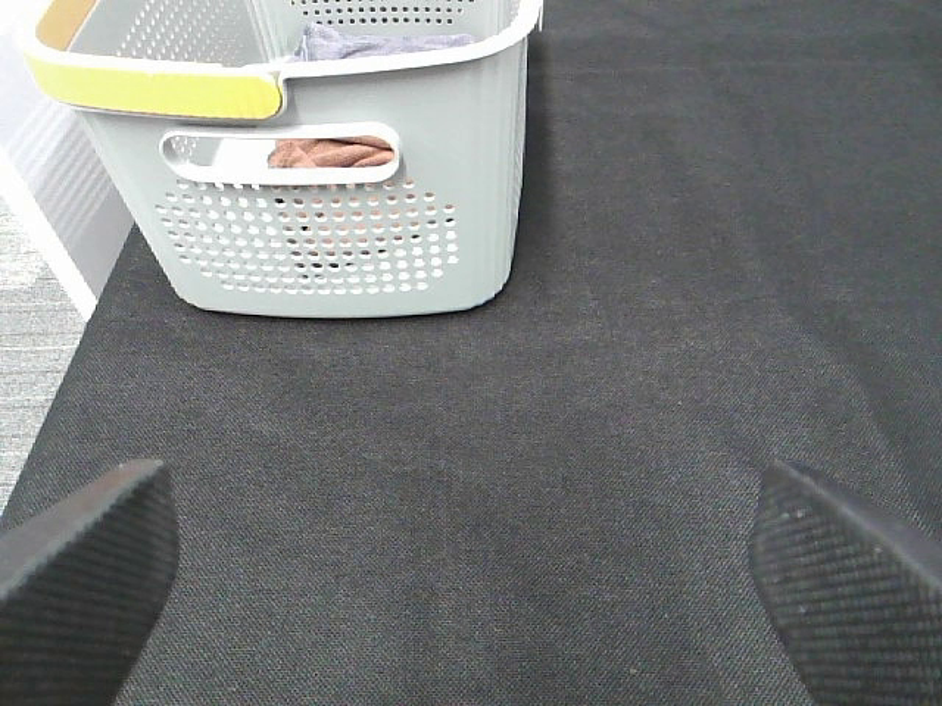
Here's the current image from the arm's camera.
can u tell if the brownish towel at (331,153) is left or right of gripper left
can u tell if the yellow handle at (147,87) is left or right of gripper left
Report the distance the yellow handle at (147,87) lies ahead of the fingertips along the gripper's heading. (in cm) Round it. ~24 cm
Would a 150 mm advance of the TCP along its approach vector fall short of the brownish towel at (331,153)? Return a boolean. true
